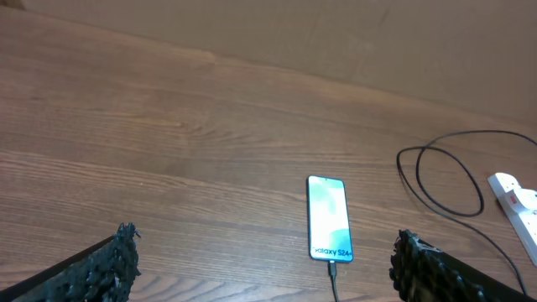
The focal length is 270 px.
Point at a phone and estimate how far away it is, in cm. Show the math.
Location: (331, 239)
Edge pixels: (328, 178), (331, 260)
Size in the image = sqrt((331 - 328)**2 + (260 - 178)**2) = 82 px
True size ~ 15.3 cm
Depth = focal length * true size / size in the image = 270 * 15.3 / 82 = 50.4 cm
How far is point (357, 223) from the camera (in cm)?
50.5
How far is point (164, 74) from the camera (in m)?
0.614
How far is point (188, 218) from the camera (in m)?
0.438
